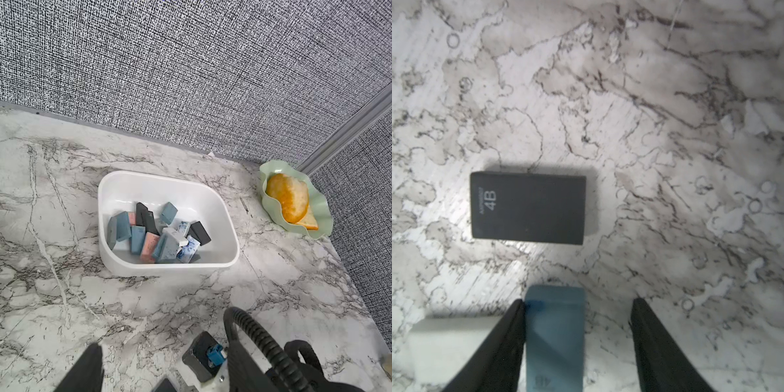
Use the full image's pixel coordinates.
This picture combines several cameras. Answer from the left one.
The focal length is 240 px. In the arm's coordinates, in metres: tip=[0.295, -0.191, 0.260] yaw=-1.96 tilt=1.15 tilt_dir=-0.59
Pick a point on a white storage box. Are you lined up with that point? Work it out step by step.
White storage box: at (162, 192)
Where the gripper would land if it went straight down: (71, 388)
Gap right in the image: about 0.097 m
Gap up in the image: about 0.287 m
Image right, in the arm's axes = (cos(yaw), sin(yaw)) = (cos(-1.96), sin(-1.96)) = (-0.379, -0.925)
Image up, in the arm's axes = (-sin(yaw), cos(yaw)) = (0.925, -0.379)
Move = gap right * image right + gap up * image up = 0.097 * (-0.379, -0.925) + 0.287 * (0.925, -0.379) = (0.229, -0.198) m
Goal = tip + move = (0.295, -0.191) + (0.229, -0.198) = (0.524, -0.389) m
Distance to move = sqrt(0.229^2 + (-0.198)^2) = 0.303 m
Lined up (within 0.02 m)? 0.303 >= 0.02, so no
